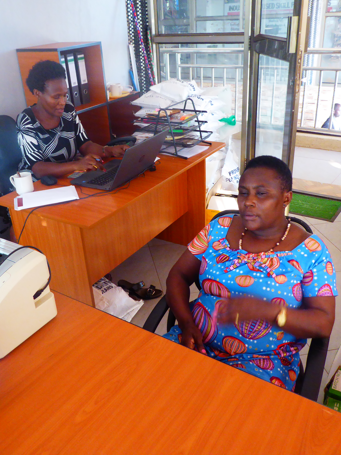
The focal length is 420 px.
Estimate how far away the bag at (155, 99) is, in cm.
311.8
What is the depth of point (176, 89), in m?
2.95
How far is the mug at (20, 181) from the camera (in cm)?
215.1
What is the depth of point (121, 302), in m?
2.26
